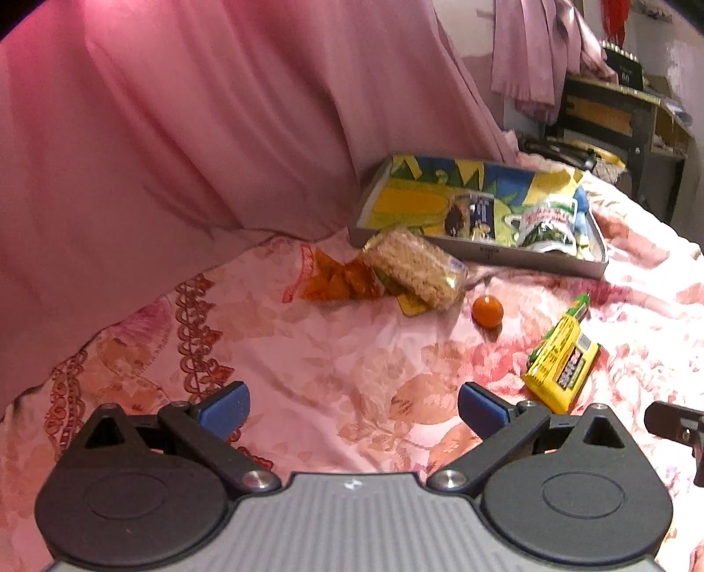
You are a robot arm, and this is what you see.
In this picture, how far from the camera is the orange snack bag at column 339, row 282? roughly 35.2 centimeters
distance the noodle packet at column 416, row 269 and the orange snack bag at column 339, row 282 roughly 8.4 centimeters
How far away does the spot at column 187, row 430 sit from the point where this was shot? roughly 7.5 centimeters
